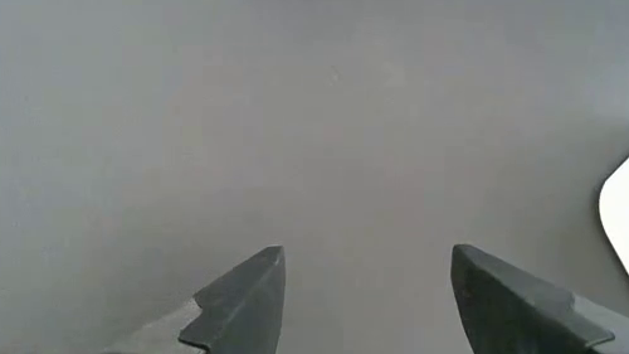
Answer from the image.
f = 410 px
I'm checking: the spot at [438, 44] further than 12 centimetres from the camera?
yes
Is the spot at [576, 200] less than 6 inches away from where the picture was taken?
no
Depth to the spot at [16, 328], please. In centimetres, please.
Maybe 13 centimetres.
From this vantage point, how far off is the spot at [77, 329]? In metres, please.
0.14 metres from the camera.
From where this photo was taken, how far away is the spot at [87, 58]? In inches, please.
About 6 inches.
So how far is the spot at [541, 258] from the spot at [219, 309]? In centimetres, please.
Estimated: 21 centimetres.
